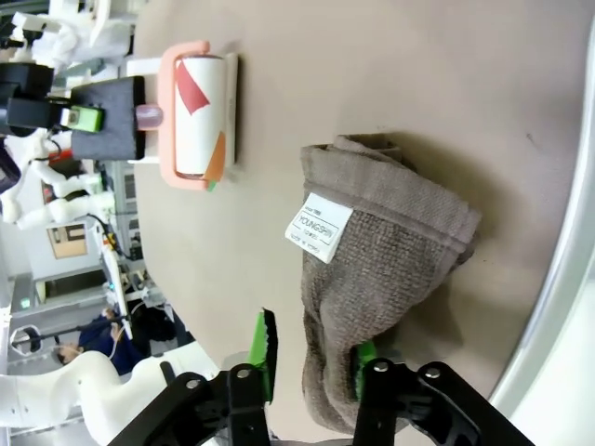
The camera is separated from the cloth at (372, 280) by 112 mm.
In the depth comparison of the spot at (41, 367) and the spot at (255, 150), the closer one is the spot at (255, 150).
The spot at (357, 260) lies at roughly 114 mm from the camera.
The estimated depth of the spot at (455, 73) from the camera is 143 mm.
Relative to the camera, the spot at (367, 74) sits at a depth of 186 mm.
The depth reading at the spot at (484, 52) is 128 mm.
